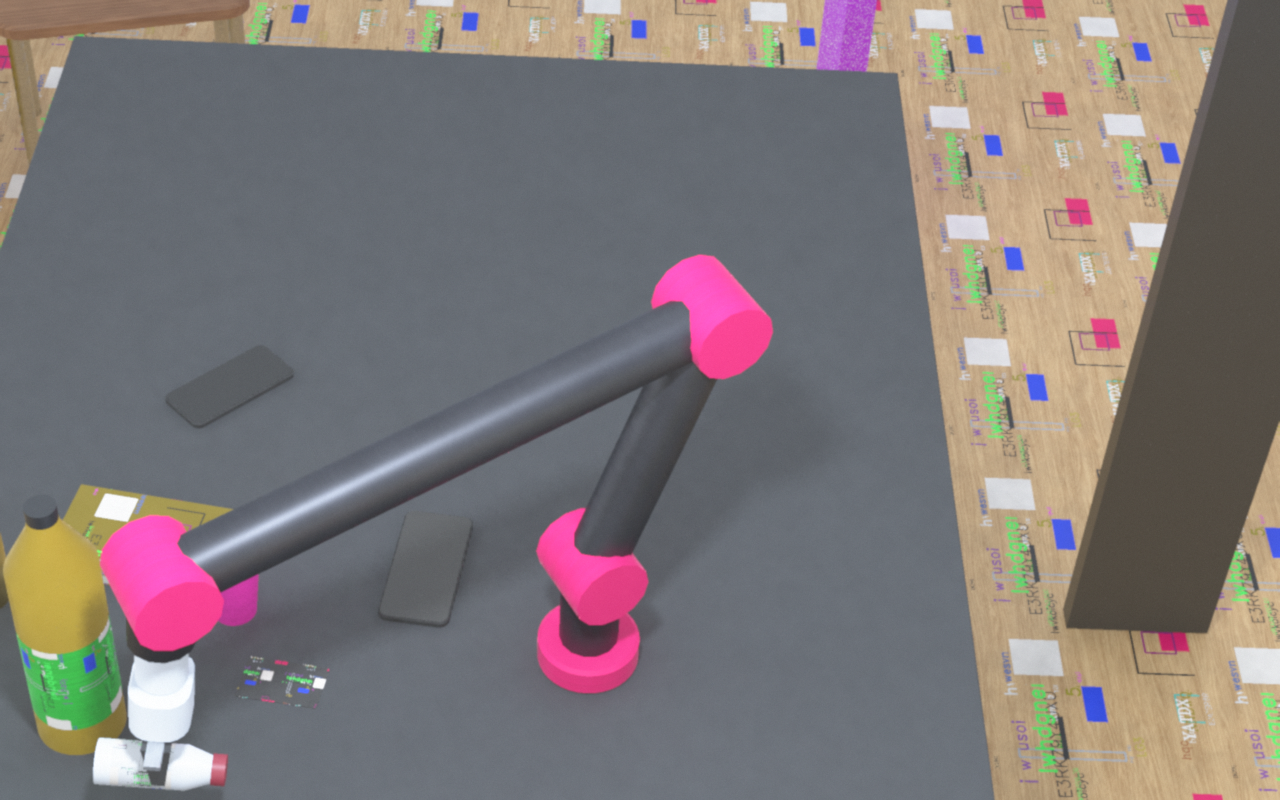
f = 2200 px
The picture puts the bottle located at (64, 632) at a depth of two hundred seven centimetres.
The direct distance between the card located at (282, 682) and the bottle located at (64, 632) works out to twenty-eight centimetres.
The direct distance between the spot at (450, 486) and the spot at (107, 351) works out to forty-seven centimetres.
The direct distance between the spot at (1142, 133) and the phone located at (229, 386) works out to two hundred fifty centimetres.
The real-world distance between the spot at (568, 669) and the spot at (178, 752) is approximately forty-one centimetres.
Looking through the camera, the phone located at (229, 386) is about two hundred fifty-eight centimetres away.
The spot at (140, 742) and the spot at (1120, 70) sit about three hundred fifteen centimetres from each other.
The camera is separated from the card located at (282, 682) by two hundred twenty-seven centimetres.
